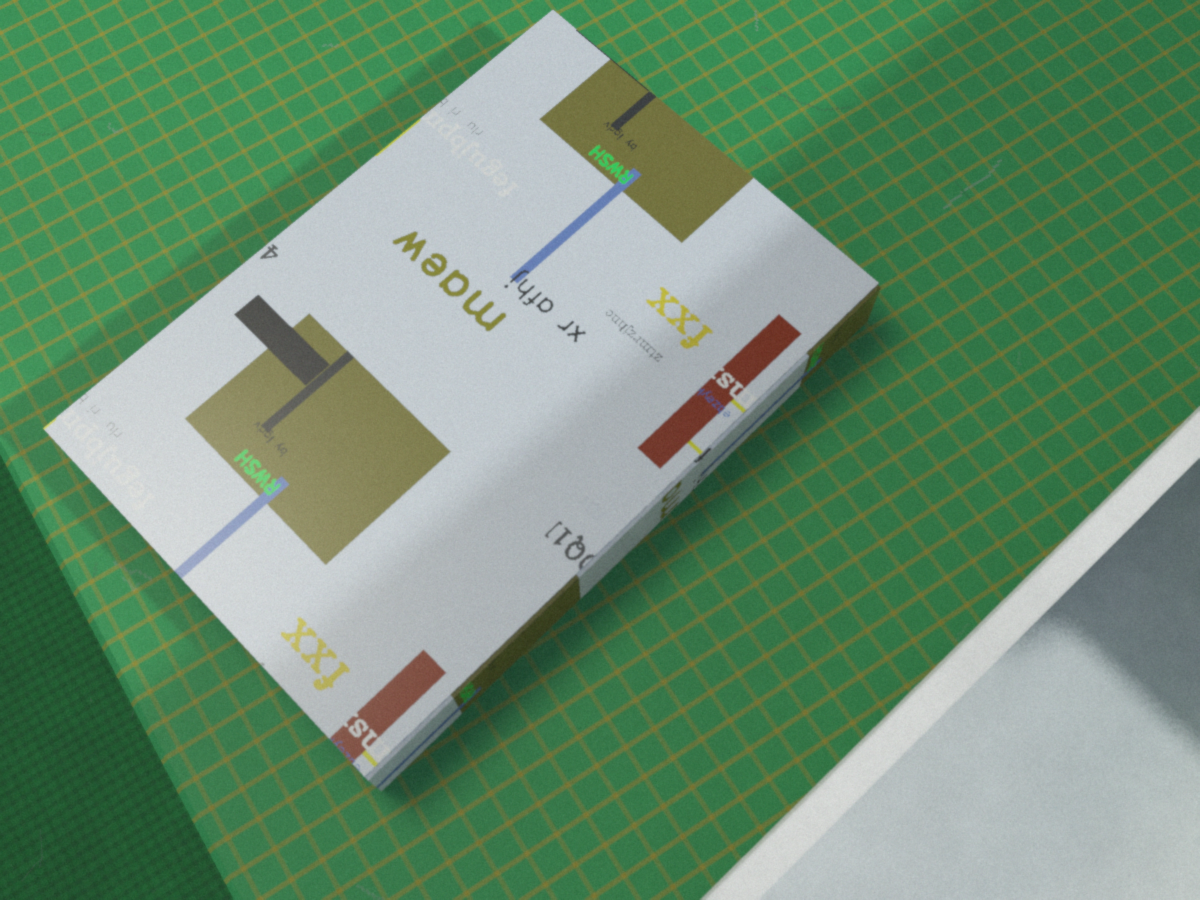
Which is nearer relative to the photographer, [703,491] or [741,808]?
[741,808]

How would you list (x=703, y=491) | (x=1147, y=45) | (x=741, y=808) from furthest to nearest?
1. (x=1147, y=45)
2. (x=703, y=491)
3. (x=741, y=808)

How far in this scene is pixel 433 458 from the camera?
0.353m

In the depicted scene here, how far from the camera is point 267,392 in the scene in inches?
14.15

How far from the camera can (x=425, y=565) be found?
0.343m

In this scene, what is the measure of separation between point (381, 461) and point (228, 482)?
0.038m

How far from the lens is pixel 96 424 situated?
0.357 meters

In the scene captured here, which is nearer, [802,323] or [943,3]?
[802,323]

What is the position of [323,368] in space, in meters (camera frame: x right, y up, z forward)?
(-0.070, 0.021, 0.362)

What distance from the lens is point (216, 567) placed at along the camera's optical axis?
34.4 cm

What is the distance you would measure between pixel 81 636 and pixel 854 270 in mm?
1074

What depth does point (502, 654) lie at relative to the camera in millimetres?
340

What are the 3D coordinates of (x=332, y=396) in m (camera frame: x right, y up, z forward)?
(-0.068, 0.014, 0.359)

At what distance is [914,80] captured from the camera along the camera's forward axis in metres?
0.416

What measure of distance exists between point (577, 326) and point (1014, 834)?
164 millimetres

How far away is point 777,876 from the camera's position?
8.79 inches

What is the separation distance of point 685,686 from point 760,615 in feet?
0.087

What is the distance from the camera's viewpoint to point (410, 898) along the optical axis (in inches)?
13.28

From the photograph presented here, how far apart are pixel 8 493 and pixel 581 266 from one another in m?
1.104

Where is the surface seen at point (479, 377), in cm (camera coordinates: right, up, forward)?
(-3.1, 1.8, 36.1)

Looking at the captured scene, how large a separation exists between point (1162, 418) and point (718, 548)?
0.124 metres

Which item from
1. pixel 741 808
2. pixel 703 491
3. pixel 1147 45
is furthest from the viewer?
pixel 1147 45

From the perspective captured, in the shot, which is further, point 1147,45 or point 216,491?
point 1147,45
